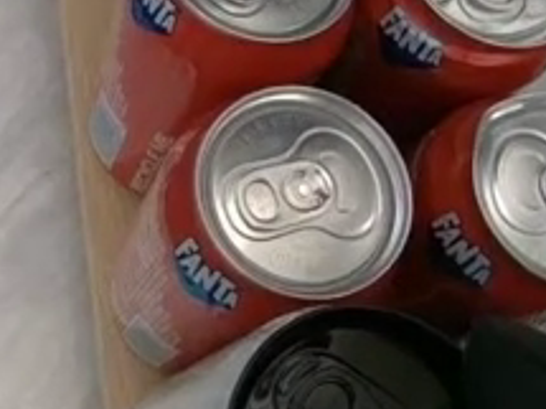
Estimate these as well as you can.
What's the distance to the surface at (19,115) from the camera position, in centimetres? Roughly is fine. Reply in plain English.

The surface at (19,115) sits 35 centimetres from the camera.

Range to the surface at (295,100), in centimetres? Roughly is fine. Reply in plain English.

The photo places the surface at (295,100) at a depth of 21 centimetres.

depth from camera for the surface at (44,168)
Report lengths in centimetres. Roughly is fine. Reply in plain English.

The camera is separated from the surface at (44,168) by 35 centimetres.

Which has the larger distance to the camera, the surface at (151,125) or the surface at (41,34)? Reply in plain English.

Depth comparison of the surface at (151,125) and the surface at (41,34): the farther is the surface at (41,34).

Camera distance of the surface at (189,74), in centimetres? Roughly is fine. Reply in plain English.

The depth of the surface at (189,74) is 22 centimetres.

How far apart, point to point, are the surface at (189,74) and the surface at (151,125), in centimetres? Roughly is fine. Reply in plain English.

The surface at (189,74) and the surface at (151,125) sit about 4 centimetres from each other.

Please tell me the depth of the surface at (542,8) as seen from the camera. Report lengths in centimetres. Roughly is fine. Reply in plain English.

The distance between the lens and the surface at (542,8) is 24 centimetres.

